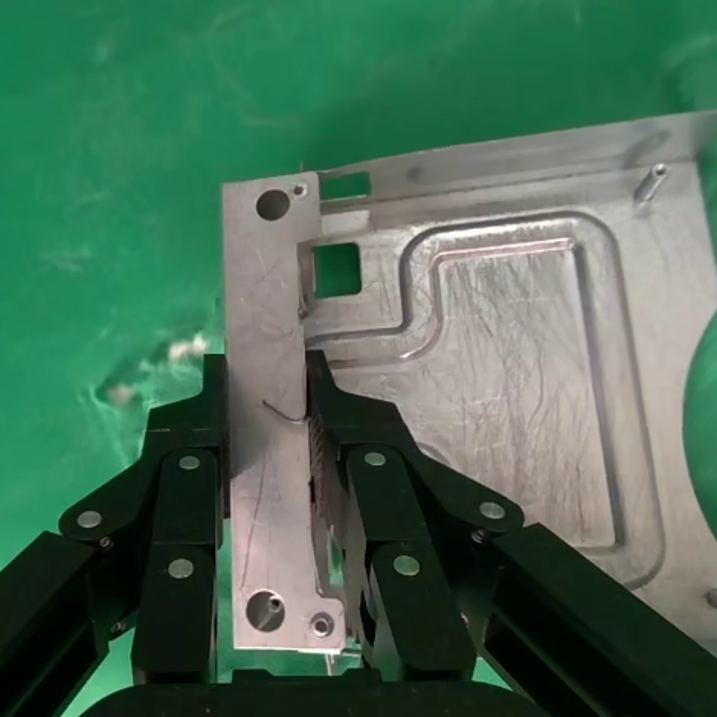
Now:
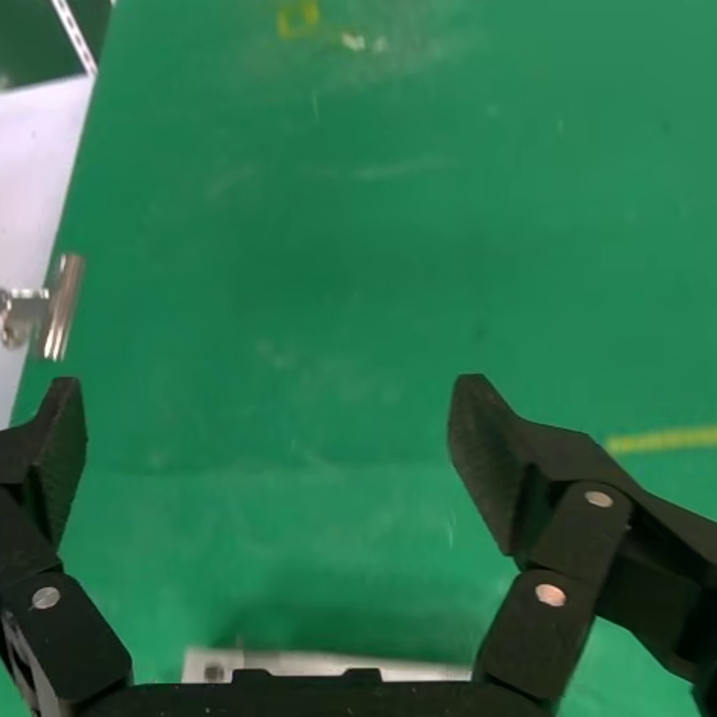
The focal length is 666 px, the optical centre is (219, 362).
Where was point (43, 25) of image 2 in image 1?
out of view
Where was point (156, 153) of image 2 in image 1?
out of view
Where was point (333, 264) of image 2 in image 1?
out of view
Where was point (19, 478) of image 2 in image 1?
on the gripper
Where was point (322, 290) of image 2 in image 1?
out of view
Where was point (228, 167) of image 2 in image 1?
out of view
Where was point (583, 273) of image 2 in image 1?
out of view
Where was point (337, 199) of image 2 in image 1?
out of view
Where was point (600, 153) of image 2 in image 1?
out of view
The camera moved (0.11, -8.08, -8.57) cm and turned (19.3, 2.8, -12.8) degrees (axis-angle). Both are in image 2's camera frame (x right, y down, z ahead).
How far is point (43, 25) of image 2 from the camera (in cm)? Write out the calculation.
Match in image 1: out of view, so can't triangulate
Depth by eye ≈ 71.9 cm
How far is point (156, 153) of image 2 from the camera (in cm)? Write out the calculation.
Match in image 1: out of view, so can't triangulate
Depth by eye ≈ 44.5 cm
